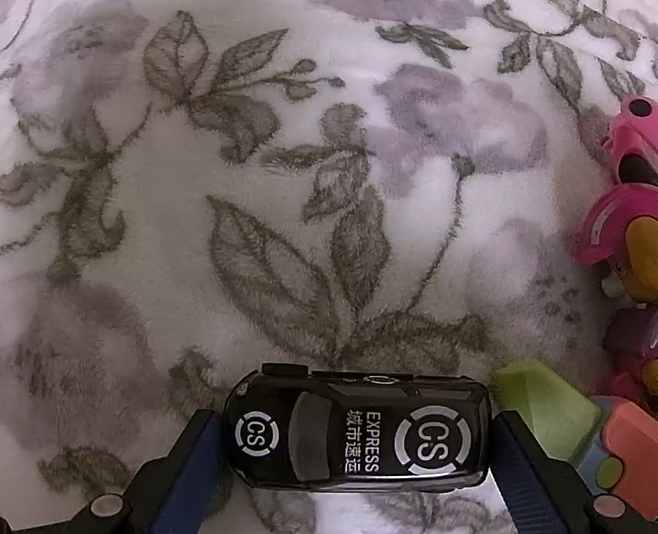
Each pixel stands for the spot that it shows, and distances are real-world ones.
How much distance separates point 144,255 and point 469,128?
11.9cm

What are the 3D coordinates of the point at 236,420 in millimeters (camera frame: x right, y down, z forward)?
(-24, 38, 106)

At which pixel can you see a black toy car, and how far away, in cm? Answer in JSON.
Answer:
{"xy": [355, 437], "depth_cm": 9.8}

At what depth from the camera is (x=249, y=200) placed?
0.137m

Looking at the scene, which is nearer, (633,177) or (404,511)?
(404,511)

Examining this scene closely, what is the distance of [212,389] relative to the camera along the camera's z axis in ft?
0.398

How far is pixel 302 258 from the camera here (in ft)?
0.439

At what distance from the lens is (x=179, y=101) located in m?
0.145

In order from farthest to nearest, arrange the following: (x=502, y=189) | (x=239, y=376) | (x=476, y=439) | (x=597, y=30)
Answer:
(x=597, y=30), (x=502, y=189), (x=239, y=376), (x=476, y=439)

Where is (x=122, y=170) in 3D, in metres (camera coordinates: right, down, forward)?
(-0.069, -0.033, 0.137)

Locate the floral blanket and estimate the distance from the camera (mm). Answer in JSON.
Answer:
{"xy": [210, 165], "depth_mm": 139}

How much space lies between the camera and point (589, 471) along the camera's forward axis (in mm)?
101

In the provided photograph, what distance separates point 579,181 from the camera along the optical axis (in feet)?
0.494

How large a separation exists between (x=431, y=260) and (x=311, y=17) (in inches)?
4.29

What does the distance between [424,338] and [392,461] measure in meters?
0.044

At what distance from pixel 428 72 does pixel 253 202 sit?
8.4 centimetres

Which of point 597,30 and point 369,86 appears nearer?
point 369,86

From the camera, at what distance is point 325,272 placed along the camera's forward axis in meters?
0.133

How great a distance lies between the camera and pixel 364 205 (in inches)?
5.50
